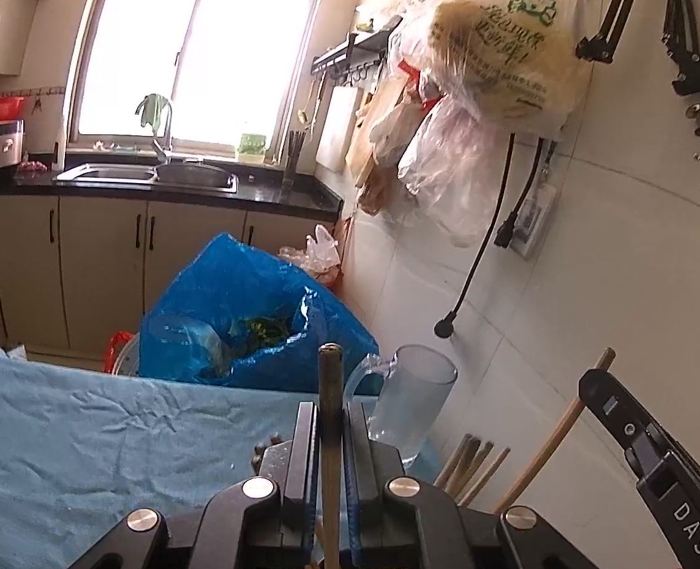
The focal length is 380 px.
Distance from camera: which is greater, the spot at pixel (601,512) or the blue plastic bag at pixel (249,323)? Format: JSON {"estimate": "blue plastic bag at pixel (249,323)"}
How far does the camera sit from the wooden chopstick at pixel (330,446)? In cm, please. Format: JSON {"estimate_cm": 10.8}
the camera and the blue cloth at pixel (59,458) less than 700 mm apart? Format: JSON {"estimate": true}
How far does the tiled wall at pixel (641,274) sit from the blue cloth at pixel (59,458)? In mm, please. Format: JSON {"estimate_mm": 707}
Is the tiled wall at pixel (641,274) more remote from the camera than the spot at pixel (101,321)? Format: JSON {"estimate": false}
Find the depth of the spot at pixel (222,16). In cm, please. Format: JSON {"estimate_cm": 147.0}
